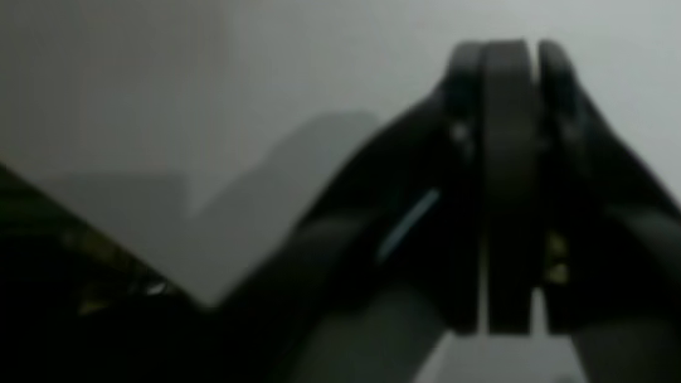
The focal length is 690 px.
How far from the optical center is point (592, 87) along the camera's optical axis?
17.6 cm

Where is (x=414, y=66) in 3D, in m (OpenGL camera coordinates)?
(0.021, 0.035, -0.192)

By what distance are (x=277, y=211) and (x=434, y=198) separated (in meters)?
0.118

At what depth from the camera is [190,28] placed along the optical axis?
0.695ft

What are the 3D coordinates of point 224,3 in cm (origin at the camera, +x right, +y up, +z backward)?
(-3.2, 5.5, -20.9)

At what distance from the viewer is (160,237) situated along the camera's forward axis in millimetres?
212

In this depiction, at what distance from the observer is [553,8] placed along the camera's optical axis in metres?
0.179

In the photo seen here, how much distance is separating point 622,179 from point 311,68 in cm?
13.4

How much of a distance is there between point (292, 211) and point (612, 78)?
0.315 ft

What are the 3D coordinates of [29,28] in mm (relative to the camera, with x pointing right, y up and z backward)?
(-90, 50, -226)

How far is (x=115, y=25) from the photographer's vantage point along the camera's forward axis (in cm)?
21.8

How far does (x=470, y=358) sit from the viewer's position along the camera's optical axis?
18.4 cm

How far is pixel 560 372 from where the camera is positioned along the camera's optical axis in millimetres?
176

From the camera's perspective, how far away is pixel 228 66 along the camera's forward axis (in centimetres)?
20.8

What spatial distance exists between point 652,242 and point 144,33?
18.0 centimetres

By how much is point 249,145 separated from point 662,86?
0.383 feet

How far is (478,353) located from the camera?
18.3cm

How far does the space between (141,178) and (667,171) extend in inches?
5.83
